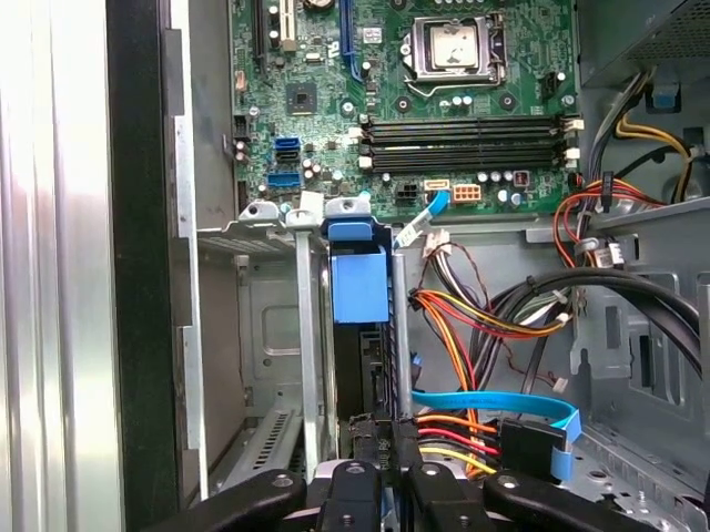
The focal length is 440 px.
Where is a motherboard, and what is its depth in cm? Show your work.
Pixel: (395, 102)
Endpoints: (234, 110), (576, 110)
Apparent size = 576 - 234 = 342 px
Real size ~ 24.6 cm
Depth = focal length * real size / apparent size = 440 * 24.6 / 342 = 31.6 cm
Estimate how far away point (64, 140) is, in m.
0.327
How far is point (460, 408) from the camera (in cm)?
21.9
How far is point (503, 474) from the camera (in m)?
0.110
